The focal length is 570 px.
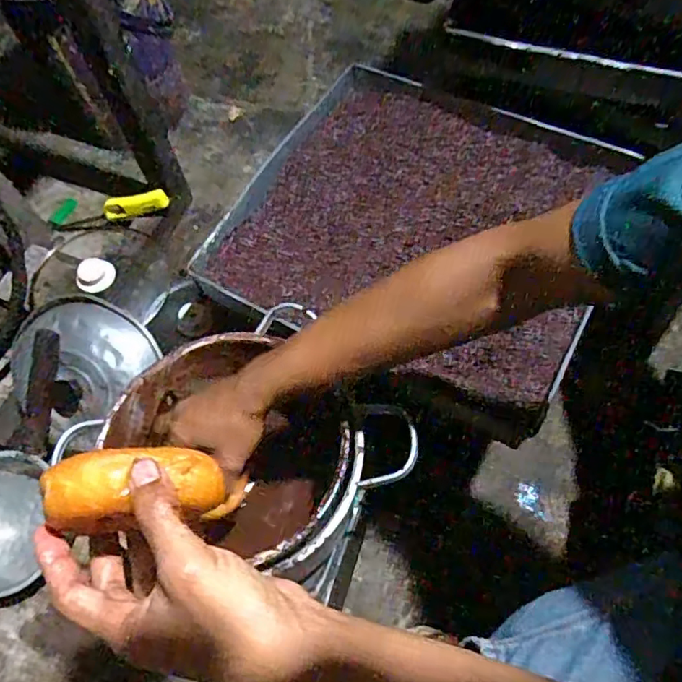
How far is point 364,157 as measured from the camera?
2.681ft

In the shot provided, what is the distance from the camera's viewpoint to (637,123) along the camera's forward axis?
75.3cm

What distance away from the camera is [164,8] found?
1039mm

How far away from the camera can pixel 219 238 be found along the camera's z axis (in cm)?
73.5

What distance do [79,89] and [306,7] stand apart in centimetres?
51.9

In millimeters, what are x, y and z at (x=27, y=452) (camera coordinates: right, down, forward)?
(-442, 158, 804)

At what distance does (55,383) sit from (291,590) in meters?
0.63

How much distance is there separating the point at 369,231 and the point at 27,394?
52.9 centimetres

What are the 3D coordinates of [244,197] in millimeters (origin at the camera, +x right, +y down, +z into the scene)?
(-132, -197, 782)

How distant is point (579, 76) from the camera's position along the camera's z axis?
2.363 feet

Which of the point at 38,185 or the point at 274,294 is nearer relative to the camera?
the point at 274,294

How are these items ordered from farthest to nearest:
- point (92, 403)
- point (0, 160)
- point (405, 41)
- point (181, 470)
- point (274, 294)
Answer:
point (405, 41) > point (0, 160) > point (92, 403) > point (274, 294) > point (181, 470)

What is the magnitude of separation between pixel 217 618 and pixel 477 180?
0.69 metres

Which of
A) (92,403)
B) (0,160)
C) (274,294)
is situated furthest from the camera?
(0,160)

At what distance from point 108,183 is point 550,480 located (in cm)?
98.0

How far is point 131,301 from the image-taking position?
3.301ft

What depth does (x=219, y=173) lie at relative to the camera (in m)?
1.15

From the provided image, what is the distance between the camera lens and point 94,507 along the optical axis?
0.974ft

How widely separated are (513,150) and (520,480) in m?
0.48

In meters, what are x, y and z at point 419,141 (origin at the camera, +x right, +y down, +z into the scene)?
(0.112, -0.284, 0.810)

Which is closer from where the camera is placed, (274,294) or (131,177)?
(274,294)

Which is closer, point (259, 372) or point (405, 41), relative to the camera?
point (259, 372)

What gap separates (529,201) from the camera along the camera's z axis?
0.79 meters
